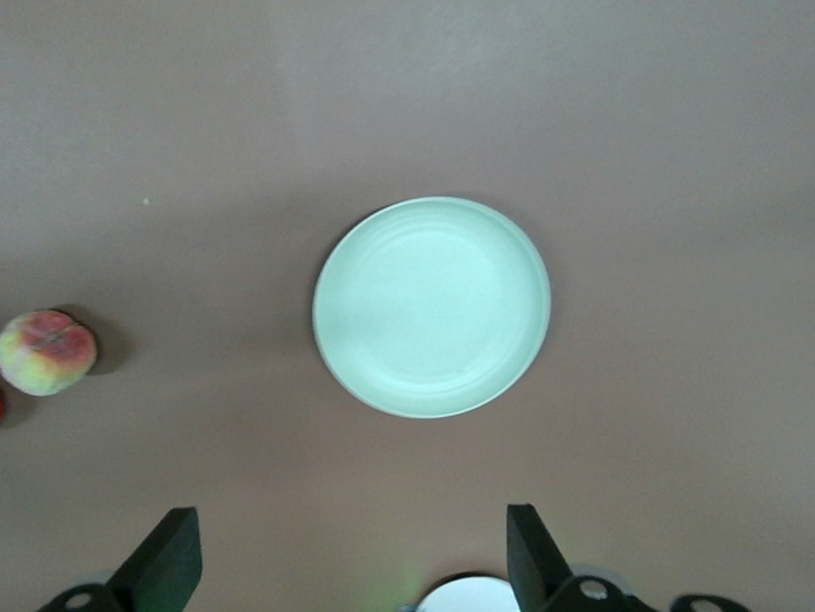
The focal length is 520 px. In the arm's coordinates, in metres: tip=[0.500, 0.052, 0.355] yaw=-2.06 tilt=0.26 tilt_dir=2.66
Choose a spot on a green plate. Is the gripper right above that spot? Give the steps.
Green plate: at (431, 301)
Going straight down, the gripper lands at: (371, 253)
Offset right in the picture ≈ 0.059 m
Offset up in the picture ≈ -0.050 m
Picture right, in the arm's axes = (cos(yaw), sin(yaw)) = (cos(-2.06), sin(-2.06)) = (-0.470, -0.883)
Picture up, in the arm's axes = (-sin(yaw), cos(yaw)) = (0.883, -0.470)
Move = offset right × picture right + offset up × picture up = 0.059 × (-0.470, -0.883) + (-0.050) × (0.883, -0.470) = (-0.072, -0.029) m
Target = tip + move = (0.500, 0.052) + (-0.072, -0.029) = (0.428, 0.023) m
Length of the move = √((-0.072)² + (-0.029)²) = 0.078 m
Lined up (within 0.02 m)? 0.078 ≥ 0.02, so no
